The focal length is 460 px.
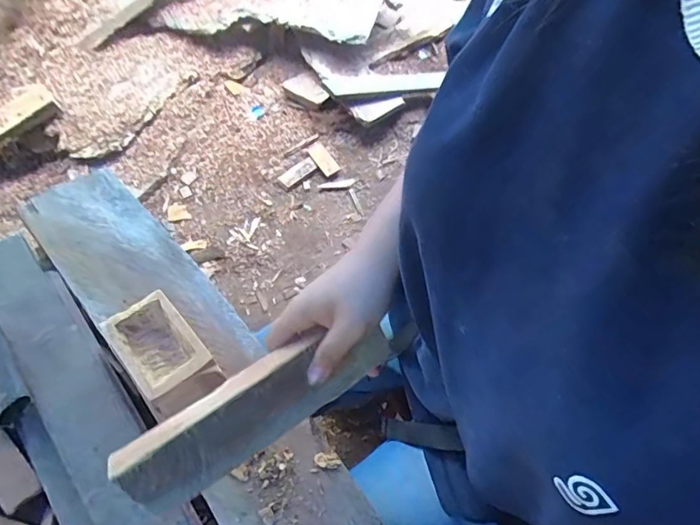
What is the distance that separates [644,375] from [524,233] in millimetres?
78

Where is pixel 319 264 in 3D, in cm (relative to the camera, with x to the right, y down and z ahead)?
(-8.6, 0.4, 133.6)

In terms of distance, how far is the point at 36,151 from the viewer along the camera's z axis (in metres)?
1.484

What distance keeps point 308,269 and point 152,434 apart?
3.208 feet

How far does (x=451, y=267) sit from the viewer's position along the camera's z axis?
0.853 ft

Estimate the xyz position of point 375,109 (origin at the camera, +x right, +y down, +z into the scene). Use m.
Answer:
(0.086, -0.508, 1.538)

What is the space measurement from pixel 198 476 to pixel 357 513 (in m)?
0.151

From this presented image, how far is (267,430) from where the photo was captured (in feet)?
1.244

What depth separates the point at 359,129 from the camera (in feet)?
5.121

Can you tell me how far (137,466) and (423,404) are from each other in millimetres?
288

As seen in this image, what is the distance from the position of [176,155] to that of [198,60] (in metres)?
0.401

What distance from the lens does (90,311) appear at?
1.688ft

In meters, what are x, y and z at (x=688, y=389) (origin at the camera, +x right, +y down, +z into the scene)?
(0.122, 0.046, 0.163)

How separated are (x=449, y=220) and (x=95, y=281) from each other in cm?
44.3

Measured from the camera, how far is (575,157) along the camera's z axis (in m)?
0.194

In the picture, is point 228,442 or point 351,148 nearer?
point 228,442

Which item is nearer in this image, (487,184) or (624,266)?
(624,266)

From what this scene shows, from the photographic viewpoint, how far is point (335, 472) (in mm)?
438

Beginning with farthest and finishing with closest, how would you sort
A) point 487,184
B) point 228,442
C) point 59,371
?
point 59,371 → point 228,442 → point 487,184

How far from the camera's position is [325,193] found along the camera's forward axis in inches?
57.67

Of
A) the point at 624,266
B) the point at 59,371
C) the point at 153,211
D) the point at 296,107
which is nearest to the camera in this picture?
the point at 624,266

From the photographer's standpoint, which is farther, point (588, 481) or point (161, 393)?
point (161, 393)

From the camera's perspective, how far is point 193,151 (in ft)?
5.014
